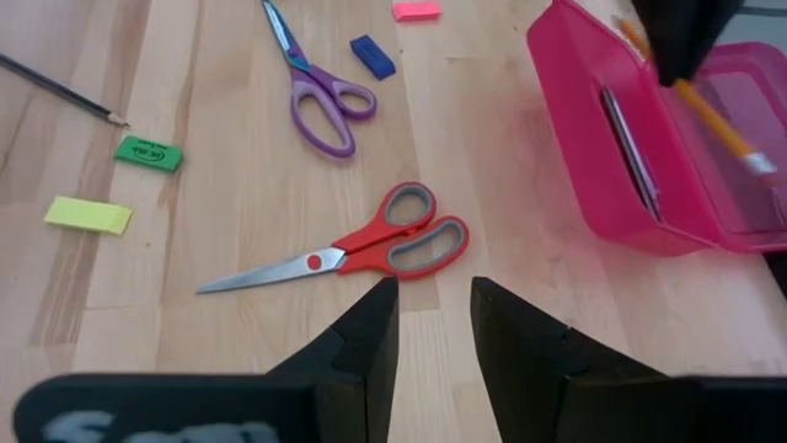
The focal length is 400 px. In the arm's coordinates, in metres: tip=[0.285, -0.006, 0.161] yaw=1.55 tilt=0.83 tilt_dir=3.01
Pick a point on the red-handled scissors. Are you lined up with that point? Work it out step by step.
Red-handled scissors: at (367, 250)
Where the gripper would land if lowered straight down: (380, 369)
Gap right in the picture ≈ -0.012 m
Gap up in the picture ≈ 0.081 m
Picture right, in the arm's axes = (cos(yaw), sin(yaw)) = (cos(1.55), sin(1.55)) = (0.021, 1.000)
Picture up, in the arm's axes = (-sin(yaw), cos(yaw)) = (-1.000, 0.021)
Move = gap right × picture right + gap up × picture up = -0.012 × (0.021, 1.000) + 0.081 × (-1.000, 0.021) = (-0.081, -0.010) m
Goal = tip + move = (0.285, -0.006) + (-0.081, -0.010) = (0.204, -0.016) m
Distance to move = √((-0.081)² + (-0.010)²) = 0.082 m
Lined up (within 0.02 m)? 0.082 ≥ 0.02, so no
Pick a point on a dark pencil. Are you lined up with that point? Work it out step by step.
Dark pencil: at (51, 85)
Where the gripper would land if lowered straight down: (380, 369)
Gap right in the picture ≈ -0.268 m
Gap up in the picture ≈ 0.207 m
Picture right, in the arm's axes = (cos(yaw), sin(yaw)) = (cos(1.55), sin(1.55)) = (0.021, 1.000)
Picture up, in the arm's axes = (-sin(yaw), cos(yaw)) = (-1.000, 0.021)
Move = gap right × picture right + gap up × picture up = -0.268 × (0.021, 1.000) + 0.207 × (-1.000, 0.021) = (-0.213, -0.264) m
Goal = tip + move = (0.285, -0.006) + (-0.213, -0.264) = (0.072, -0.270) m
Distance to move = √((-0.213)² + (-0.264)²) = 0.339 m
Lined up (within 0.02 m)? 0.339 ≥ 0.02, so no
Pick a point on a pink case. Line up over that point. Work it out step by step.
Pink case: at (717, 196)
Where the gripper would land if lowered straight down: (380, 369)
Gap right in the picture ≈ 0.304 m
Gap up in the picture ≈ 0.151 m
Picture right, in the arm's axes = (cos(yaw), sin(yaw)) = (cos(1.55), sin(1.55)) = (0.021, 1.000)
Picture up, in the arm's axes = (-sin(yaw), cos(yaw)) = (-1.000, 0.021)
Move = gap right × picture right + gap up × picture up = 0.304 × (0.021, 1.000) + 0.151 × (-1.000, 0.021) = (-0.145, 0.307) m
Goal = tip + move = (0.285, -0.006) + (-0.145, 0.307) = (0.140, 0.301) m
Distance to move = √((-0.145)² + 0.307²) = 0.340 m
Lined up already (within 0.02 m)? 0.340 ≥ 0.02, so no
